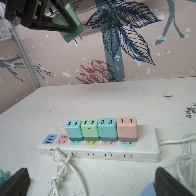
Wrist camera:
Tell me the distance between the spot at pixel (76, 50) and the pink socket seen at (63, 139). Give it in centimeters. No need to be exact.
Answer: 51 centimeters
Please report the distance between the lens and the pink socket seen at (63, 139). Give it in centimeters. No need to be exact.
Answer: 34 centimeters
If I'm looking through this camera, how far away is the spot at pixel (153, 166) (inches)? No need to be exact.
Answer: 10 inches
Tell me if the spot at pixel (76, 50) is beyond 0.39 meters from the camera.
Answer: yes
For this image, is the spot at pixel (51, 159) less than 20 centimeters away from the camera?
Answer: no
